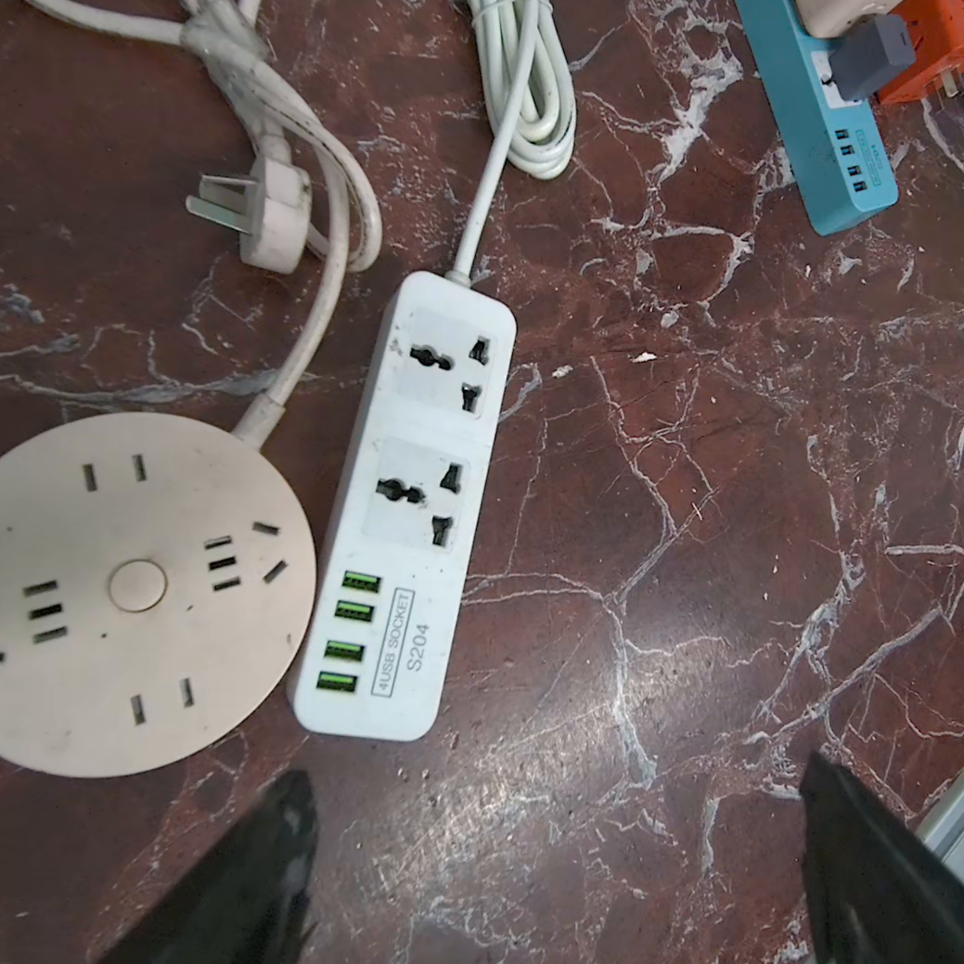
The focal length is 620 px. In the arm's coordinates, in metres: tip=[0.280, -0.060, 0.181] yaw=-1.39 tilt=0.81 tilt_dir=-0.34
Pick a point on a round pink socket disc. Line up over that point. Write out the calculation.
Round pink socket disc: pixel (111, 595)
Where the gripper would land: (377, 677)
Offset right in the picture ≈ -0.079 m
Offset up in the picture ≈ 0.028 m
Picture right, in the arm's axes = (cos(yaw), sin(yaw)) = (cos(-1.39), sin(-1.39)) = (0.180, -0.984)
Picture up, in the arm's axes = (-sin(yaw), cos(yaw)) = (0.984, 0.180)
Move = offset right * picture right + offset up * picture up = -0.079 * (0.180, -0.984) + 0.028 * (0.984, 0.180) = (0.013, 0.083) m
New position = tip + move = (0.280, -0.060) + (0.013, 0.083) = (0.293, 0.023) m
Distance to move = sqrt(0.013^2 + 0.083^2) = 0.084 m
Lined up before moving (within 0.02 m)? 0.084 >= 0.02, so no
